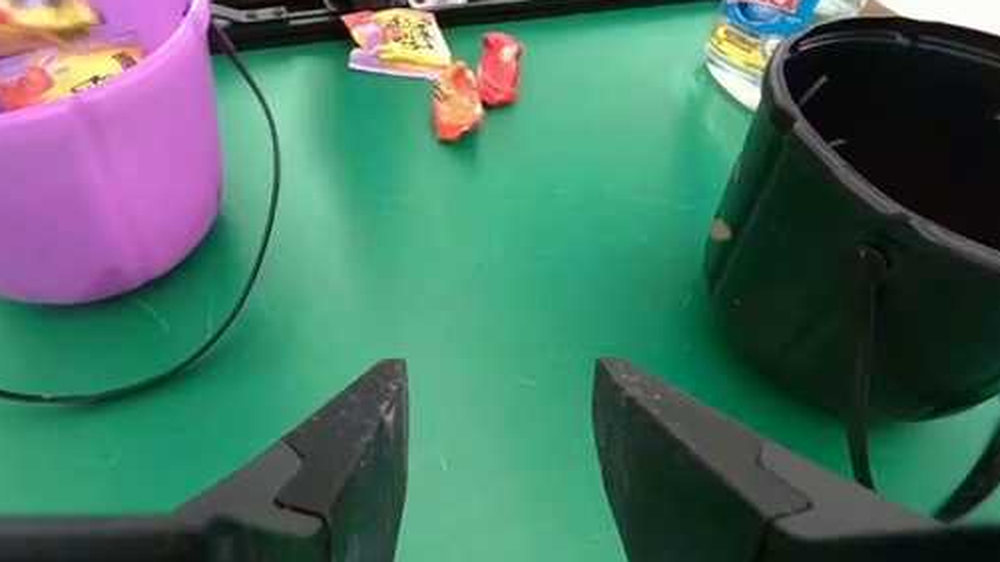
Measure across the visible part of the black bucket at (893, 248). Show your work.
Actual span: about 19.8 cm
Edges: (891, 18), (891, 417)
Apparent span = 417 - 18 = 399 px
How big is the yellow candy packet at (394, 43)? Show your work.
Actual span: about 7.0 cm
Edges: (357, 43), (445, 43)
Apparent span = 445 - 357 = 88 px
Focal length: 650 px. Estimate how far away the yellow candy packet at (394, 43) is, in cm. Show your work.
Distance = focal length * actual span / apparent span = 650 * 7.0 / 88 = 51.7 cm
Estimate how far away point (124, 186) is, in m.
0.281
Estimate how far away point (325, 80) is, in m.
0.494
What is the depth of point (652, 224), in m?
0.410
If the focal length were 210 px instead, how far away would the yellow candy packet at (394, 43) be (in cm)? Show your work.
Distance = focal length * actual span / apparent span = 210 * 7.0 / 88 = 16.7 cm
